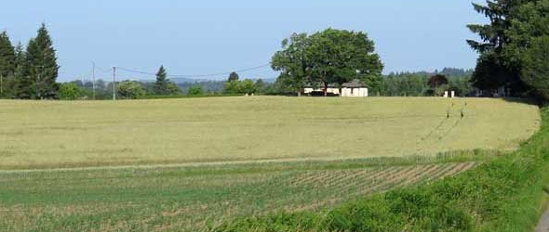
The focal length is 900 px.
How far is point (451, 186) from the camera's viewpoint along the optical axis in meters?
18.7

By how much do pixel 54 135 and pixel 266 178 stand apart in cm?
2830

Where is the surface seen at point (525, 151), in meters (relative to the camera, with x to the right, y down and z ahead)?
(10.29, 1.48, 36.38)

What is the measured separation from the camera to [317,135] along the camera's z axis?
2577 inches

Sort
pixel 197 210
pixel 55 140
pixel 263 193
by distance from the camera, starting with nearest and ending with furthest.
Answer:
1. pixel 197 210
2. pixel 263 193
3. pixel 55 140

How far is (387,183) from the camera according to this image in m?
35.4

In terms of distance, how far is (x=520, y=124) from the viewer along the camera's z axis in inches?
2801

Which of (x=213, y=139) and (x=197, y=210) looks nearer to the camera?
(x=197, y=210)

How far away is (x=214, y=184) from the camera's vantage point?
37.0 m

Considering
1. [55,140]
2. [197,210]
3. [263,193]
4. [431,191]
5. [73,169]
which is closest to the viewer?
[431,191]

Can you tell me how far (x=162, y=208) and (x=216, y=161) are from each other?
22.3 m

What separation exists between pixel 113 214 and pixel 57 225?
2.38m

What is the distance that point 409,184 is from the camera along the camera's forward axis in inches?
1354

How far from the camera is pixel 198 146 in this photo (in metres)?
57.9

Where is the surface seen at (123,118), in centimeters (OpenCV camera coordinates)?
(-1284, 18, 7839)

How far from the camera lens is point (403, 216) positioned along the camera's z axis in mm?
15045

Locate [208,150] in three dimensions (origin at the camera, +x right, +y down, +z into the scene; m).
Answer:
(-3.97, 2.12, 55.56)

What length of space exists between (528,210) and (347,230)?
8.87 m

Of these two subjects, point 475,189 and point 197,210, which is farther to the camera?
point 197,210

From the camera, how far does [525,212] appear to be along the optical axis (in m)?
20.5

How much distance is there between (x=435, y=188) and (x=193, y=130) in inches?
2001

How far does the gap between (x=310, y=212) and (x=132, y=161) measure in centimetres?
3686

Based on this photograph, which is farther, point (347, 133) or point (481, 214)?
point (347, 133)
